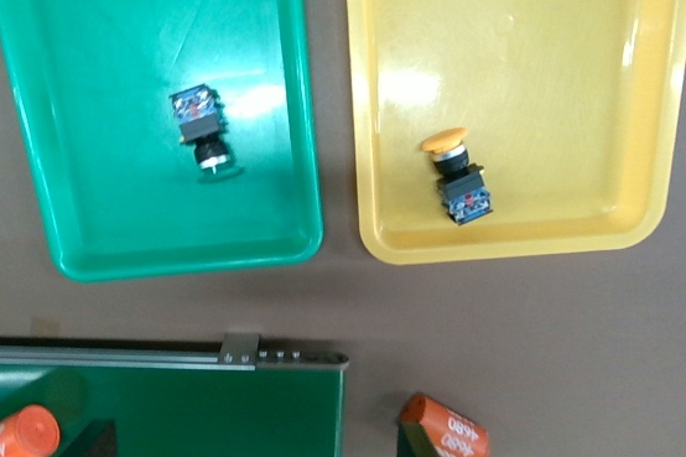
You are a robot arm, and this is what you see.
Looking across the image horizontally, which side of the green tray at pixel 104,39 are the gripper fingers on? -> right
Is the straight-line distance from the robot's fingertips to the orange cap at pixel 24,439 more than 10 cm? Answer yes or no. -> yes
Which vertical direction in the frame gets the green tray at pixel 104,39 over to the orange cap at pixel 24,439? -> down
